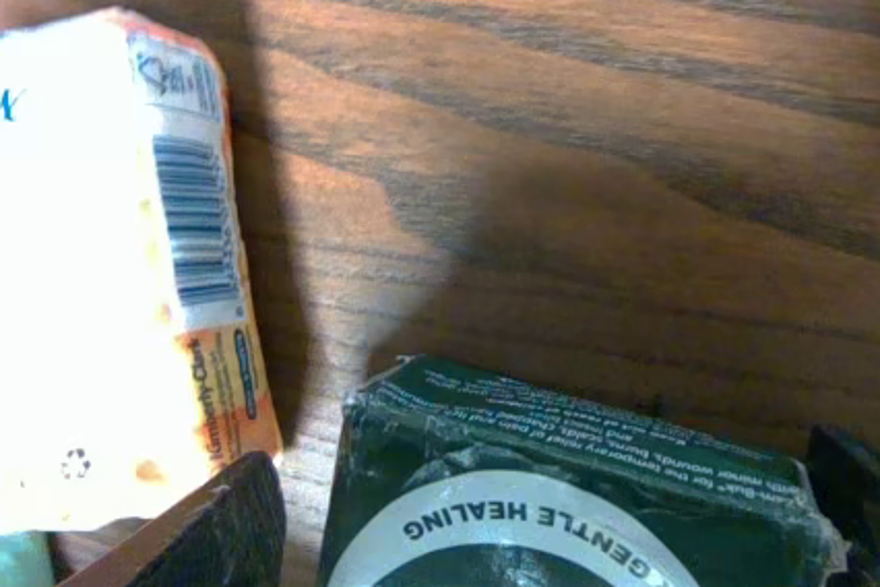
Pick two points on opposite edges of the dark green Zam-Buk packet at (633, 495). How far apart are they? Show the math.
Real span ≈ 5.9 cm
Endpoints: (333, 495), (810, 495)
Apparent span = 810 − 333 = 477 px
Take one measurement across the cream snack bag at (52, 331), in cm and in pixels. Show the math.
Real span ≈ 7.0 cm
Endpoints: (6, 34), (84, 528)
Apparent span = √((84 − 6)² + (528 − 34)²) = 500 px
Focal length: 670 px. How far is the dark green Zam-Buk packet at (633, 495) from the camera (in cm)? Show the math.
Distance = focal length × real span / apparent span = 670 × 5.9 / 477 = 8.3 cm
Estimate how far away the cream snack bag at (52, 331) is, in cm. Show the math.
Distance = focal length × real span / apparent span = 670 × 7.0 / 500 = 9.4 cm
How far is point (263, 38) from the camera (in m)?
0.12
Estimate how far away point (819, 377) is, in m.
0.10
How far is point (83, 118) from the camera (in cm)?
9.0
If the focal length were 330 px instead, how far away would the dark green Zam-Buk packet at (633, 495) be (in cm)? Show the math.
Distance = focal length × real span / apparent span = 330 × 5.9 / 477 = 4.1 cm
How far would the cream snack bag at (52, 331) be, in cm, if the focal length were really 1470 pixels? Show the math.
Distance = focal length × real span / apparent span = 1470 × 7.0 / 500 = 20.6 cm
